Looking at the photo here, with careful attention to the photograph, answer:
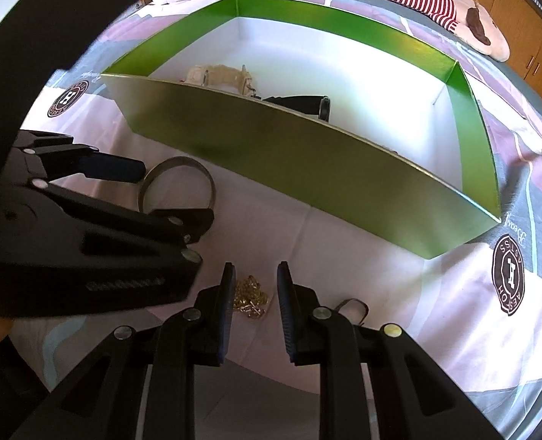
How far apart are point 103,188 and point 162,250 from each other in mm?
137

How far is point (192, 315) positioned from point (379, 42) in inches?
11.39

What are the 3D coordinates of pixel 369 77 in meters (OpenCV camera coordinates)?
(0.118, -0.164, 0.221)

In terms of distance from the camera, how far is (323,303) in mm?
133

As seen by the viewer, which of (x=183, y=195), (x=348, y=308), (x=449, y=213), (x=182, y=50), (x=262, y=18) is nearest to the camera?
(x=449, y=213)

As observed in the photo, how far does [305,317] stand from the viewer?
0.08 m

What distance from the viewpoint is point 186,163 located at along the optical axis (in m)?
0.17

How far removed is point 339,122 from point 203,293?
6.95 inches

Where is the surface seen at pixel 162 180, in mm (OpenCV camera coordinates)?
(-81, -30, 162)

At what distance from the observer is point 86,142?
0.18 meters

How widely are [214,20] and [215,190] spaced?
8.20 inches

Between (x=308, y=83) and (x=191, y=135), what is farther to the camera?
(x=308, y=83)

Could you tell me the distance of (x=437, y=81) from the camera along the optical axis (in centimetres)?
18.0

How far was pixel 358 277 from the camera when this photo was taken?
0.14 meters

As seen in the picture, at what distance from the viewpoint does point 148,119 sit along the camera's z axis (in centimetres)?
14.9

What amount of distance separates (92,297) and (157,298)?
0.93 inches

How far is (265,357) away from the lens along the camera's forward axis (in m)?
0.12

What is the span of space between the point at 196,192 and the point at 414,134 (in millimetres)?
208

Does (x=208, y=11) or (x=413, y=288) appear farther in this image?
(x=208, y=11)

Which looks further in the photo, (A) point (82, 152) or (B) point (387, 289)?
(B) point (387, 289)

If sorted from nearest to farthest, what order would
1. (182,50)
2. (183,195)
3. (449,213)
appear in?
(449,213)
(183,195)
(182,50)

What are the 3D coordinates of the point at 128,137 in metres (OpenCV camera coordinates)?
(-0.131, -0.075, 0.178)

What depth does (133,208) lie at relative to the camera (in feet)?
0.50
